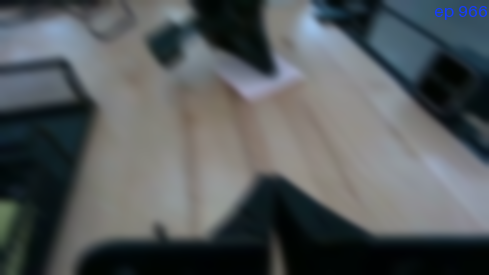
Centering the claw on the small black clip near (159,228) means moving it 6.8 cm left and 5.6 cm down.
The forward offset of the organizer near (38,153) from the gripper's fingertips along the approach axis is 5.3 cm.
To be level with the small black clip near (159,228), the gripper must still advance 3.7 cm.
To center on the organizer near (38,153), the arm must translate left.
